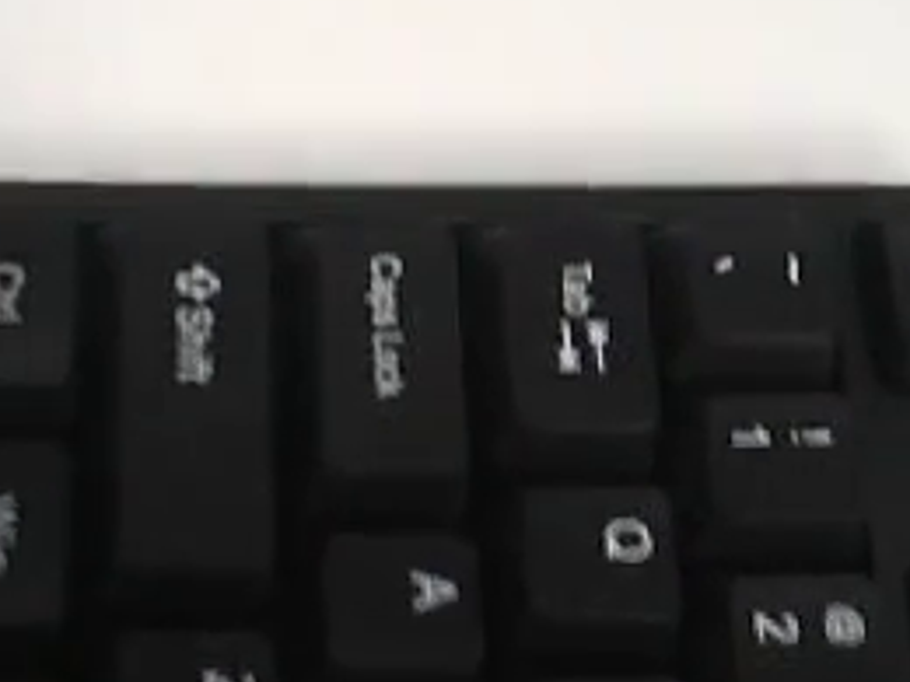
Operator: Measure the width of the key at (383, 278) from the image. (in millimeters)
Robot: 14
